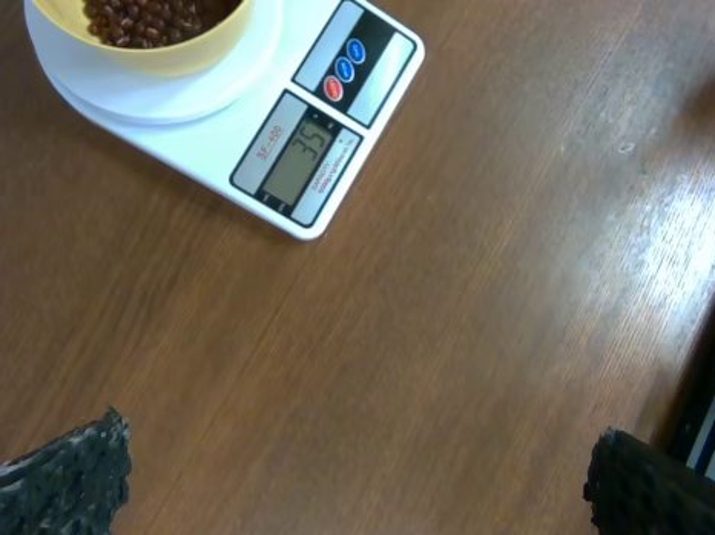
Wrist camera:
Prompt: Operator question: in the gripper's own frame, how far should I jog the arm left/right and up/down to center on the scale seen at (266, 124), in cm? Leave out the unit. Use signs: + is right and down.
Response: -6.0, -2.3

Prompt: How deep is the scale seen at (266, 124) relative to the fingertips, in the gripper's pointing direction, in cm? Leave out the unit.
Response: 23.3

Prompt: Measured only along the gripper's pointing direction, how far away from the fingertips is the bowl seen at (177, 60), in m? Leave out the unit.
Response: 0.202

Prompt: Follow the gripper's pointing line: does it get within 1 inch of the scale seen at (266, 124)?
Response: No

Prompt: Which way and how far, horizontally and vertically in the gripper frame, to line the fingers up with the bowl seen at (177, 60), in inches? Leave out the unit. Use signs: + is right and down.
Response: -3.8, -2.4

